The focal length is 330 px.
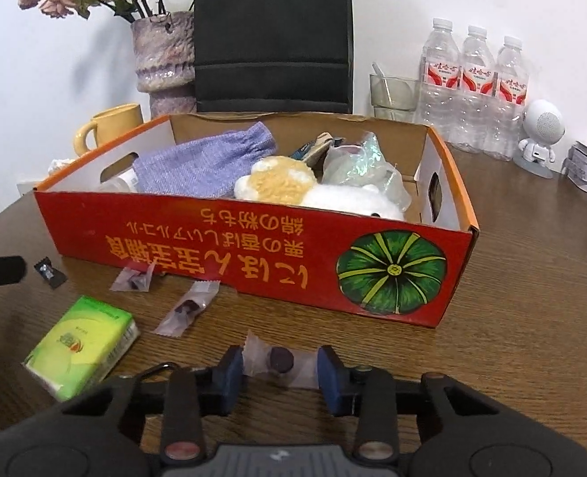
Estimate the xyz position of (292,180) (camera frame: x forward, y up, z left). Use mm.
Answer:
(225, 40, 1)

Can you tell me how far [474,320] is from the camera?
0.630 feet

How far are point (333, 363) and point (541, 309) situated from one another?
198 mm

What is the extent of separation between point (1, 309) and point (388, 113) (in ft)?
1.891

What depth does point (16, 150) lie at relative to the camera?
0.879 metres

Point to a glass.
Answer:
(393,95)

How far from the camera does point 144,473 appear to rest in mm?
42

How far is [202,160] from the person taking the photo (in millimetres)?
309

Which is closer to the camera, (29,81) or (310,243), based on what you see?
(310,243)

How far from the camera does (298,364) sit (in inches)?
6.50

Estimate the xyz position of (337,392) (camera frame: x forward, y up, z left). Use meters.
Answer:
(0.089, -0.045, -0.013)

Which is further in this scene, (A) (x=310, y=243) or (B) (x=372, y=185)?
(B) (x=372, y=185)

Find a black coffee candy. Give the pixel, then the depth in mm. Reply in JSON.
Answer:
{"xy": [51, 272], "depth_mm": 233}

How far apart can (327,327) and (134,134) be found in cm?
31.0

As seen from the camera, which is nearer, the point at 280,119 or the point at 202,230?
the point at 202,230

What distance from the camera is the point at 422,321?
18.4 centimetres

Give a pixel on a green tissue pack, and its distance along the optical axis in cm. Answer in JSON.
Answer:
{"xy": [82, 346], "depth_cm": 14.8}

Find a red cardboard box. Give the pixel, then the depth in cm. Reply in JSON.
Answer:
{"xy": [235, 244], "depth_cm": 18.9}

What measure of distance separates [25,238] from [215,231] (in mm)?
292

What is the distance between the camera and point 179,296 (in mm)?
210

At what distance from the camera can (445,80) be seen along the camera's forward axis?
1.486ft
